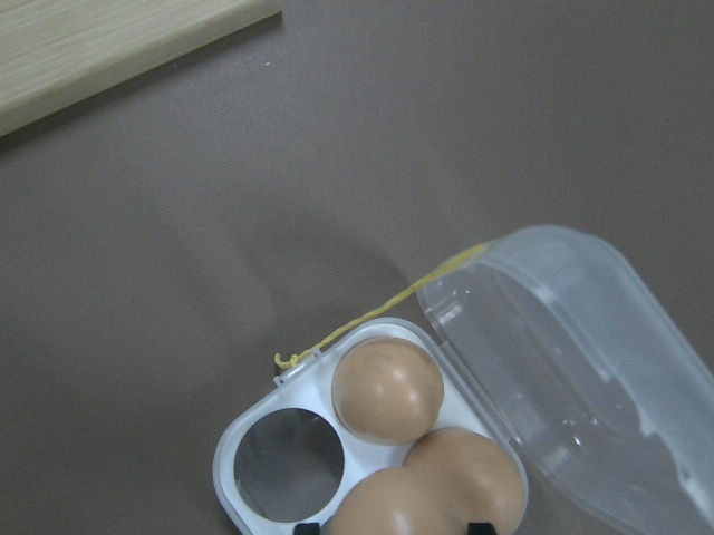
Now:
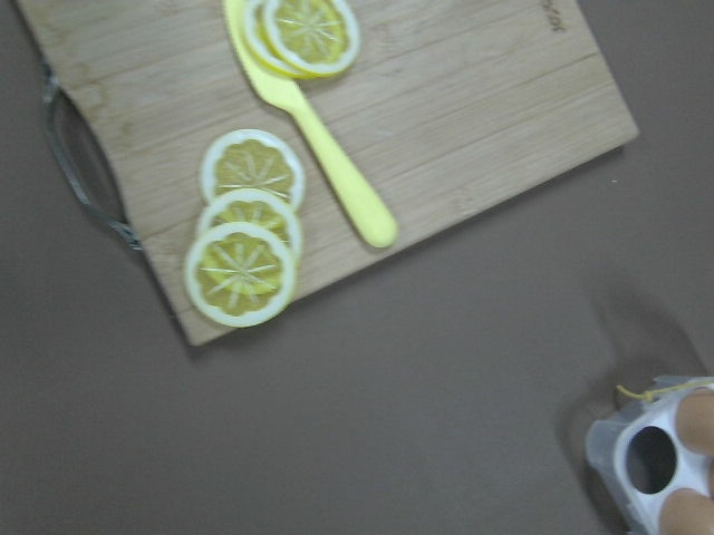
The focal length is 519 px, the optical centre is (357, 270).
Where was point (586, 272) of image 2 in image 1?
[221, 193]
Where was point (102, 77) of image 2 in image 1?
out of view
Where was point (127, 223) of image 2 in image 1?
out of view
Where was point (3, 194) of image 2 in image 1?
out of view
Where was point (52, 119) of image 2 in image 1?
out of view
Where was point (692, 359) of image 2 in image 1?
[407, 303]
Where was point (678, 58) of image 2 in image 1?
out of view
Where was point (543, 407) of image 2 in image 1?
[151, 399]
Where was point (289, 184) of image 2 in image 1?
out of view
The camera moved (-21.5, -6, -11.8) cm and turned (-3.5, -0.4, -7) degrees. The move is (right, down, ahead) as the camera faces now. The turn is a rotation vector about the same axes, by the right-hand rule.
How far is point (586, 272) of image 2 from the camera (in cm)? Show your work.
Same point in image 1: (221, 193)
Lens distortion: small
Without the rotation = (221, 193) rotated by (3.5, 0.4, 7) degrees = (236, 144)
Shift in x = 236 - 586 = -350 px
Pixels from centre = 236 - 357 = -121 px
Depth = (focal length × move right - pixels from centre × move ahead) / shift = (519 × (-21.5) - (-121) × (-11.8)) / (-350) = (-11158.5 - 1427.8) / (-350) = -12586.3 / (-350) = 36.0 cm
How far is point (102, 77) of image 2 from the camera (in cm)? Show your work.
Same point in image 1: out of view, so can't triangulate
Depth ≈ 28.9 cm
